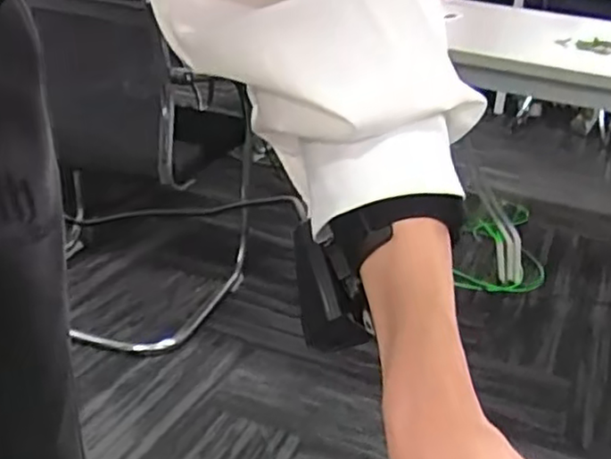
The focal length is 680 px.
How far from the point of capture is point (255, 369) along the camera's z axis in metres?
1.555

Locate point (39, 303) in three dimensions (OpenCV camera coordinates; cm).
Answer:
(-19.8, 5.7, 53.1)

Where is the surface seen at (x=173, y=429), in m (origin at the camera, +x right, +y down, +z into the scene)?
(-0.271, 0.411, 1.401)

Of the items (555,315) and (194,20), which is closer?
(194,20)

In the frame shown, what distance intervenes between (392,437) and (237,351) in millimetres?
1391

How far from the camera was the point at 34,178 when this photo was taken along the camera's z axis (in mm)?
528

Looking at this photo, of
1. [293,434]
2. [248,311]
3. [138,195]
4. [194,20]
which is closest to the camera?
[194,20]

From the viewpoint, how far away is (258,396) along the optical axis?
1.482m

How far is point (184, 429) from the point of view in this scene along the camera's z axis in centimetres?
139.5

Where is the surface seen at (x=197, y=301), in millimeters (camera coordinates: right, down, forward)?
(-293, 199, 1891)

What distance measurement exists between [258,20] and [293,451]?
1.138 meters

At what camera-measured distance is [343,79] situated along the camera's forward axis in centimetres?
30.3

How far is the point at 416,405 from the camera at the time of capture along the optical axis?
26.9 centimetres

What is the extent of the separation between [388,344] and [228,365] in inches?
51.87

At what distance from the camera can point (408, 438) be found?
0.872 feet

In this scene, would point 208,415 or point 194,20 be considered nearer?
point 194,20

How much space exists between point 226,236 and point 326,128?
175.3 cm

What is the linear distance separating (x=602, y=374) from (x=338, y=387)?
781 mm

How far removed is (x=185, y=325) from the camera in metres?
1.766

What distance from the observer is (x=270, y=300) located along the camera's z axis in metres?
1.911

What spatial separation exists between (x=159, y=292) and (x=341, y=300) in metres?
1.683

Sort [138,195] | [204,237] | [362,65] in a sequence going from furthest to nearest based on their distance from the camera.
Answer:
1. [138,195]
2. [204,237]
3. [362,65]

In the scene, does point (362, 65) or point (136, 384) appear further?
point (136, 384)
